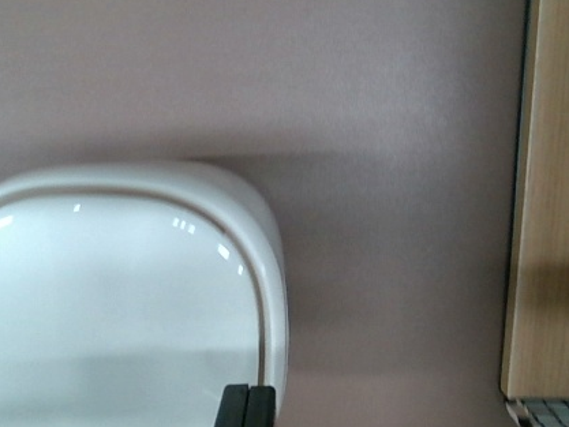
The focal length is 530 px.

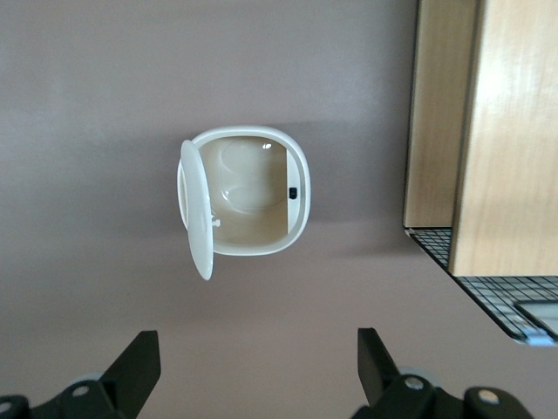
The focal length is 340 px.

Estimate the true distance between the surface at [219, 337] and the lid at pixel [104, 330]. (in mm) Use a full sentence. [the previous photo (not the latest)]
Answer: The distance of the surface at [219, 337] from the lid at pixel [104, 330] is about 42 millimeters.
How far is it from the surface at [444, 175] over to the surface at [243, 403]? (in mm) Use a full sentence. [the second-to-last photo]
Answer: Going straight from the surface at [444, 175] to the surface at [243, 403] covers 202 millimeters.
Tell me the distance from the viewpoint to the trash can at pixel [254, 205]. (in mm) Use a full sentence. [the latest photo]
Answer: The distance between the lens and the trash can at pixel [254, 205] is 466 millimeters.
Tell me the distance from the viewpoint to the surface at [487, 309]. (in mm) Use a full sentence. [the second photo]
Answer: The surface at [487, 309] lies at roughly 272 millimeters from the camera.
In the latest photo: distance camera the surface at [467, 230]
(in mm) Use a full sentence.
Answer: The camera is separated from the surface at [467, 230] by 301 millimeters.
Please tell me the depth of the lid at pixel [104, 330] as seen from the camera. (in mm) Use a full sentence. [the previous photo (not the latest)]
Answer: The lid at pixel [104, 330] is at a depth of 191 millimeters.
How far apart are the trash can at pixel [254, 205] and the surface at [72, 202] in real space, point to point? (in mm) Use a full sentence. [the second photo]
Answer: From the trash can at pixel [254, 205] to the surface at [72, 202] it is 262 millimeters.
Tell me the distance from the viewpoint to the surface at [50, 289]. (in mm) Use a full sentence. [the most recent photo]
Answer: The range from the camera to the surface at [50, 289] is 520 millimeters.
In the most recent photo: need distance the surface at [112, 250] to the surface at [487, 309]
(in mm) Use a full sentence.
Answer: Between the surface at [112, 250] and the surface at [487, 309], the distance is 479 millimeters.
